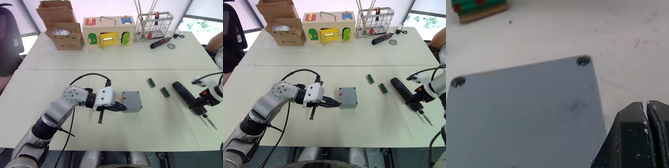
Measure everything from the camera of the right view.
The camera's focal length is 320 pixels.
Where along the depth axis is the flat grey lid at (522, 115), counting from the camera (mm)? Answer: 156
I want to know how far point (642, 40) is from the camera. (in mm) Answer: 247
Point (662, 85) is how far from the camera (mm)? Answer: 212
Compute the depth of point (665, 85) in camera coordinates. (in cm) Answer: 21.2
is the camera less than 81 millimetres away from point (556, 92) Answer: no
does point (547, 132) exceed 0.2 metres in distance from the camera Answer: no
